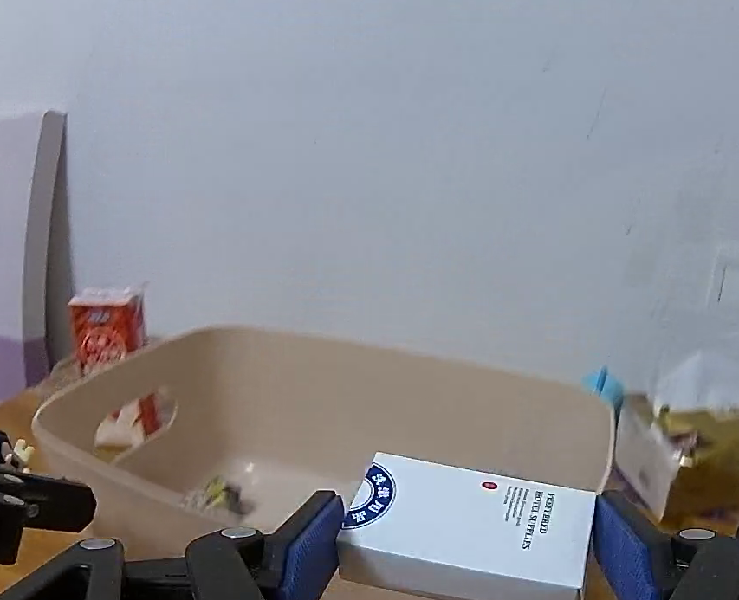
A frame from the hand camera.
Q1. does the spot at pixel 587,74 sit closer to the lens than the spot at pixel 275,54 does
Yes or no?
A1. Yes

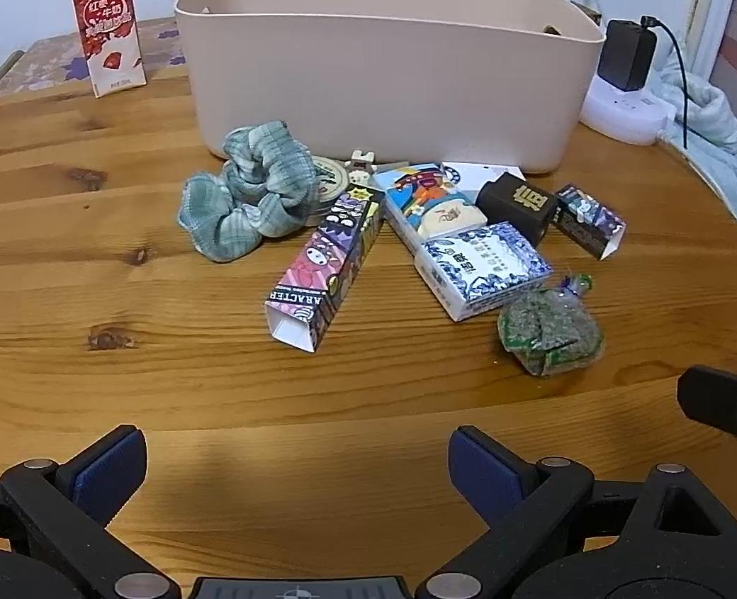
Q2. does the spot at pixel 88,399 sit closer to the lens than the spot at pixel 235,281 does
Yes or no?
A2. Yes

